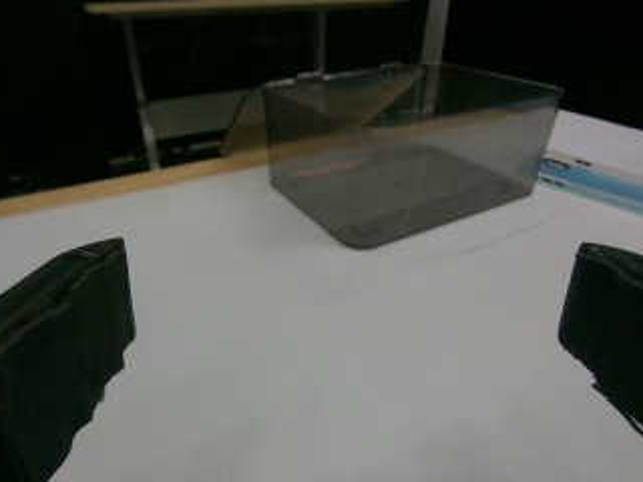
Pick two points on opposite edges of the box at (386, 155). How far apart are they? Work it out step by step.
Physical size ≈ 25.8 cm
Edges: (269, 169), (547, 137)
Apparent size = √((547 - 269)² + (169 - 137)²) = 280 px
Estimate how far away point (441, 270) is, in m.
0.32
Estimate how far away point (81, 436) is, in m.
0.21
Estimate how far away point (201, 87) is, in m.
1.82
